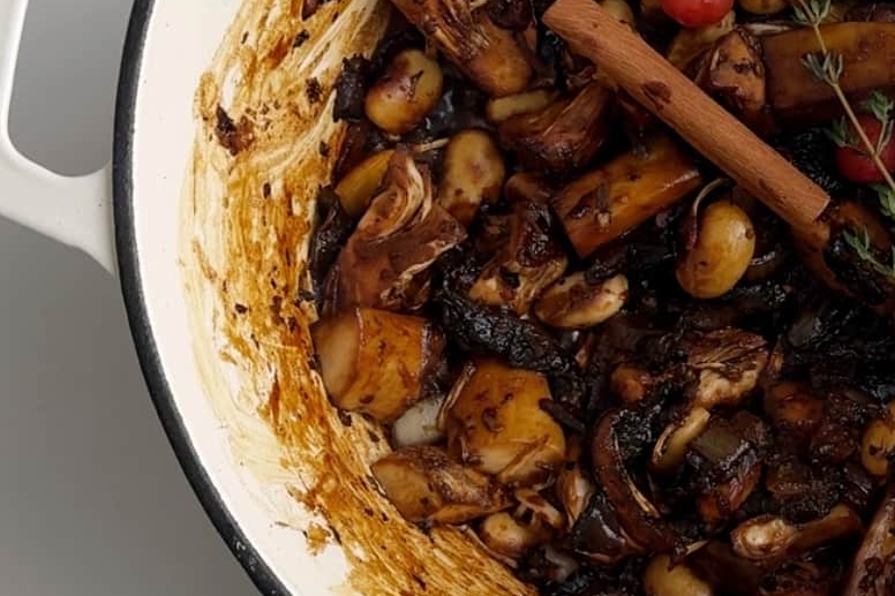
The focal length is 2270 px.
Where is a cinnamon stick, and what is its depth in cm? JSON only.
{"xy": [689, 111], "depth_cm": 54.3}
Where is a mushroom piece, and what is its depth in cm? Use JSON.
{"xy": [476, 9], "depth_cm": 56.0}
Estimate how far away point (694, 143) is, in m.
0.547
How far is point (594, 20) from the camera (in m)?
0.549
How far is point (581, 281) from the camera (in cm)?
55.3
